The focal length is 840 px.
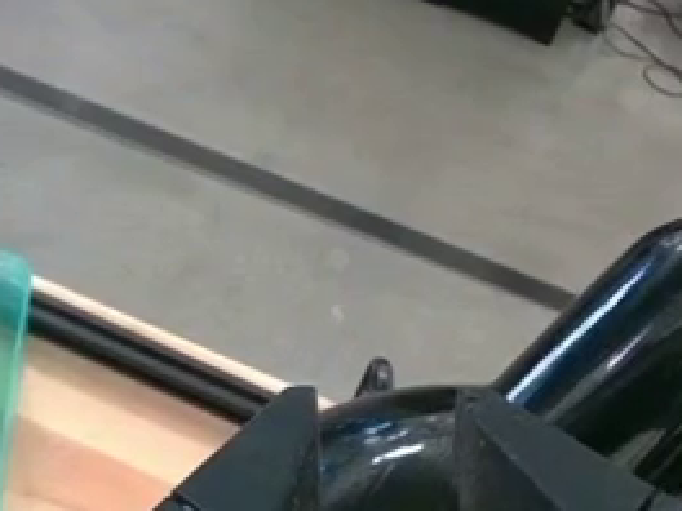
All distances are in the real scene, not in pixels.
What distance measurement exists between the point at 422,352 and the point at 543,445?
5.320 ft

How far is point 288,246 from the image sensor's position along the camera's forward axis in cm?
181.8

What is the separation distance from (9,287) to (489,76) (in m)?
2.154

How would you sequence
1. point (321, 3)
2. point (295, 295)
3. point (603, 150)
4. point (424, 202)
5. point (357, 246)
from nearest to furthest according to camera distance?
point (295, 295) < point (357, 246) < point (424, 202) < point (603, 150) < point (321, 3)

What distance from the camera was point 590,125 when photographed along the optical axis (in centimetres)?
239.9

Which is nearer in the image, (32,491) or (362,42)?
(32,491)

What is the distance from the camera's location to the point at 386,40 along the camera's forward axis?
2481mm

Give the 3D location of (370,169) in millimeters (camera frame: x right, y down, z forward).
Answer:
(71, -208, 2059)

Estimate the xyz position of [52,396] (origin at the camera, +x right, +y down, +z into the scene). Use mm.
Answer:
(-170, 83, 490)

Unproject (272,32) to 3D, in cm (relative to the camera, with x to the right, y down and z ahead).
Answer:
(-19.3, -62.3, 237.9)

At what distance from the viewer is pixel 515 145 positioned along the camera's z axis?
2.258 meters

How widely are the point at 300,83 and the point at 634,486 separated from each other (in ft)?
7.285

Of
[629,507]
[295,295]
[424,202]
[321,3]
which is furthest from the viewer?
[321,3]

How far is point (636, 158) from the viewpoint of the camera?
234.0 cm

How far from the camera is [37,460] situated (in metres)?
0.460

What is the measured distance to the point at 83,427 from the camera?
0.480m

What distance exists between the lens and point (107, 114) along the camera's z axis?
199.5 cm

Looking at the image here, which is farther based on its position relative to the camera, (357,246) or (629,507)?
(357,246)

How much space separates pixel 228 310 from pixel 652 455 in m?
1.481

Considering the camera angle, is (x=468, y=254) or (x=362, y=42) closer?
(x=468, y=254)

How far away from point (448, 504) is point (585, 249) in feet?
6.292

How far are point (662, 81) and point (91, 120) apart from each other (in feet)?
5.701

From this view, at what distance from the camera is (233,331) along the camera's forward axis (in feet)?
5.319
